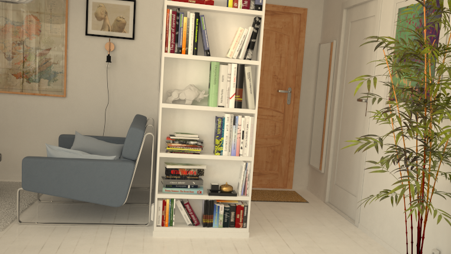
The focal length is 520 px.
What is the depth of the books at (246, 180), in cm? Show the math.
Endpoints: (248, 162), (244, 195)
Actual size ≈ 26.2 cm
Apparent size = √((248 − 244)² + (195 − 162)²) = 33 px
Depth = focal length × actual size / apparent size = 520 × 26.2 / 33 = 412.8 cm
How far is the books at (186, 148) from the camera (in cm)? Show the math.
Endpoints: (167, 147), (203, 148)
Actual size ≈ 27.1 cm
Apparent size = √((203 − 167)² + (148 − 147)²) = 36 px
Depth = focal length × actual size / apparent size = 520 × 27.1 / 36 = 391.4 cm
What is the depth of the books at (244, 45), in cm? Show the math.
Endpoints: (252, 27), (240, 59)
Actual size ≈ 25.8 cm
Apparent size = √((252 − 240)² + (59 − 27)²) = 34 px
Depth = focal length × actual size / apparent size = 520 × 25.8 / 34 = 394.6 cm
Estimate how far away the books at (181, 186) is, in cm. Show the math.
Endpoints: (163, 186), (198, 187)
Actual size ≈ 27.1 cm
Apparent size = √((198 − 163)² + (187 − 186)²) = 35 px
Depth = focal length × actual size / apparent size = 520 × 27.1 / 35 = 402.6 cm
